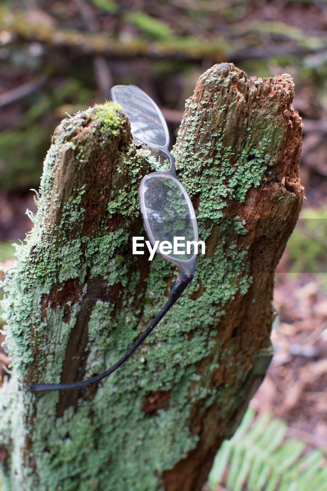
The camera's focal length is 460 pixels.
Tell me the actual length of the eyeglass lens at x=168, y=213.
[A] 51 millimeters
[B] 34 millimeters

A

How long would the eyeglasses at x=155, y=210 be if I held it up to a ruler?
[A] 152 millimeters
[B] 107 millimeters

A

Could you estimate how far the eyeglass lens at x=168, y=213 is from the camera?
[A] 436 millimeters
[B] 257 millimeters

B

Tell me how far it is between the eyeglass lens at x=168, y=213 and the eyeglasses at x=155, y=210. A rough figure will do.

8 millimeters

